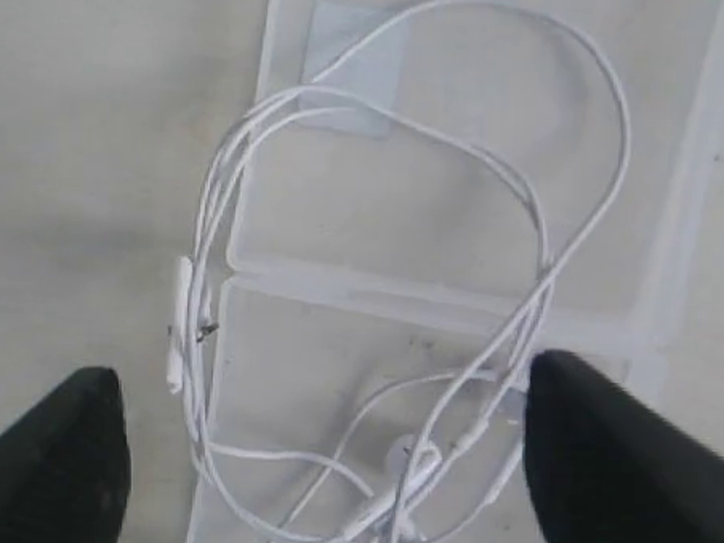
From where this photo was taken, how far away is the surface at <156, 165>? Roughly is fine.
Answer: Roughly 8 inches.
distance camera the surface at <346, 396>
Roughly is fine.
Answer: Roughly 9 inches.
What is the true 3D distance from the surface at <372, 55> to the surface at <694, 311>? Roughly is fine.
Answer: Roughly 4 inches.
How far is the surface at <569, 20> from me, looking through this camera? Roughly is fine.
Answer: Roughly 8 inches.
need distance the surface at <703, 111> to the surface at <398, 479>
Roughly is fine.
Answer: Roughly 5 inches.
Checking: how far is the surface at <398, 479> from my camera right now? Roughly is fine.
Answer: Roughly 9 inches.
